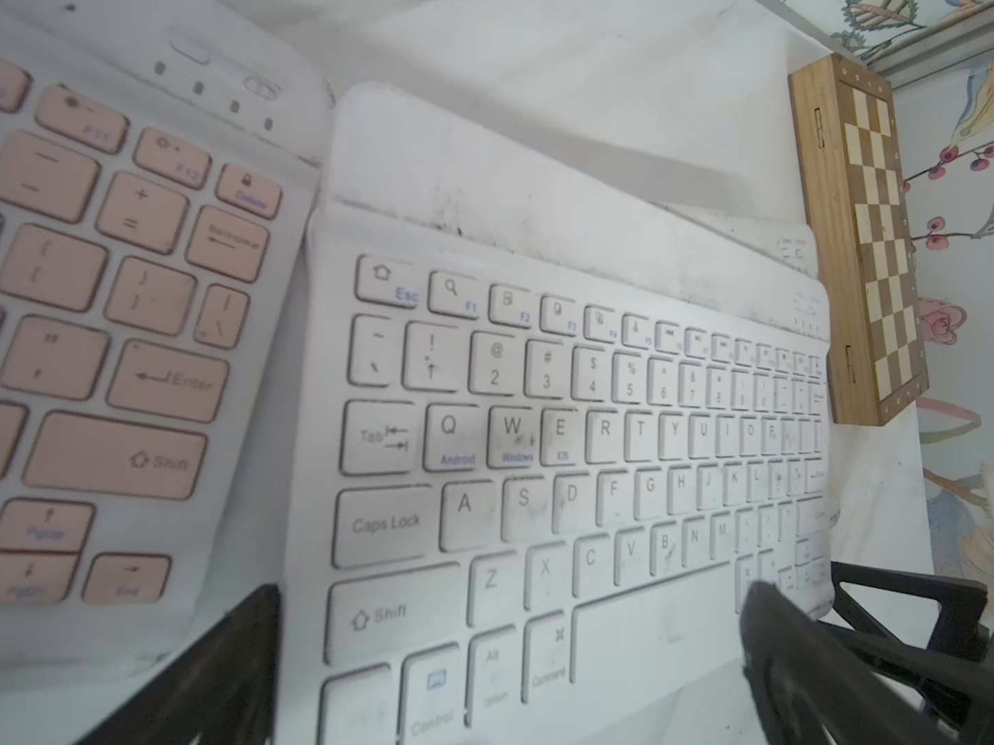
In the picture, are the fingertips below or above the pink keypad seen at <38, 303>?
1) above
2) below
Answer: 2
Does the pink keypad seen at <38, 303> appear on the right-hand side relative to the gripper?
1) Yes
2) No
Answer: 2
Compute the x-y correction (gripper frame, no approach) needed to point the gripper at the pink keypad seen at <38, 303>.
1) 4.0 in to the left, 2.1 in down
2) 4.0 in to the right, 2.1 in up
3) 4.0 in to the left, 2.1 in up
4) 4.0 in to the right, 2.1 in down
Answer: 3
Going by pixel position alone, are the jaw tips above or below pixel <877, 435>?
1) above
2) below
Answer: 2
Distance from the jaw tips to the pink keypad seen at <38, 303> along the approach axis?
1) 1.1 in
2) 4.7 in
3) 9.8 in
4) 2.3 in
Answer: 1
